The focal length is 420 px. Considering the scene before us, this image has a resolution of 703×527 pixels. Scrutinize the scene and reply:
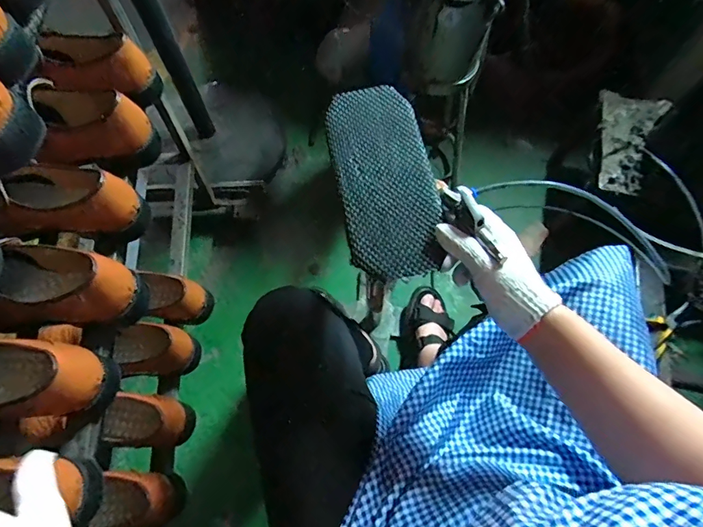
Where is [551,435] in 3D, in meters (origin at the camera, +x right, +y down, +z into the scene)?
(0.240, 0.207, 0.507)

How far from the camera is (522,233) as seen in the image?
3.833ft

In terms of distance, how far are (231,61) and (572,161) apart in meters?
1.36

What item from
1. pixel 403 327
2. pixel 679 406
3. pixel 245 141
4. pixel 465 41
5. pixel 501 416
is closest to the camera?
pixel 679 406

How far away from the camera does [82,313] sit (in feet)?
1.55

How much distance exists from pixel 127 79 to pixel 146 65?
3.5cm

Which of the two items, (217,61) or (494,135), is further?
(217,61)

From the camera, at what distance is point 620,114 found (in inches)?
40.60

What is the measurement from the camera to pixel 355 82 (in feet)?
4.71

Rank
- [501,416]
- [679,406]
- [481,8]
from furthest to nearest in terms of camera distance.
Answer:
[481,8] → [501,416] → [679,406]

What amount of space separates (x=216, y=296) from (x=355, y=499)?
2.457 ft

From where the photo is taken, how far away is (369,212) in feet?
1.46

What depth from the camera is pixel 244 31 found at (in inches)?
63.33

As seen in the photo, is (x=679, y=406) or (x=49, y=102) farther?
(x=49, y=102)

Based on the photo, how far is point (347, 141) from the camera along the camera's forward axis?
47.5 cm

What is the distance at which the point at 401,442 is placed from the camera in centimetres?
50.2

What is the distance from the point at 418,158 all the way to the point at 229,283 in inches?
30.70

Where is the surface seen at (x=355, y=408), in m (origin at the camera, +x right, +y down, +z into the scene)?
(0.005, 0.186, 0.540)

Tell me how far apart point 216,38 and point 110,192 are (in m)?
1.47

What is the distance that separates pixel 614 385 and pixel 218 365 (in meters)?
0.89

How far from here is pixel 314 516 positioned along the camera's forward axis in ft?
1.66

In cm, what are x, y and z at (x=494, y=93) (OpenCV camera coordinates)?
(40.9, -48.9, 121.0)

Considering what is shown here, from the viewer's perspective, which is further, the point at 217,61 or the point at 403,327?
the point at 217,61
